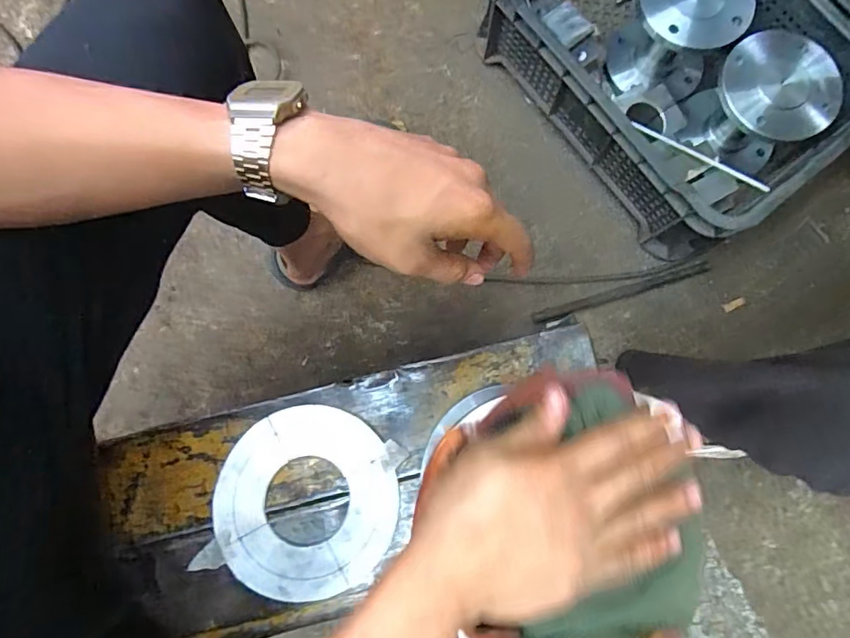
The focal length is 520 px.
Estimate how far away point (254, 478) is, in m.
0.462
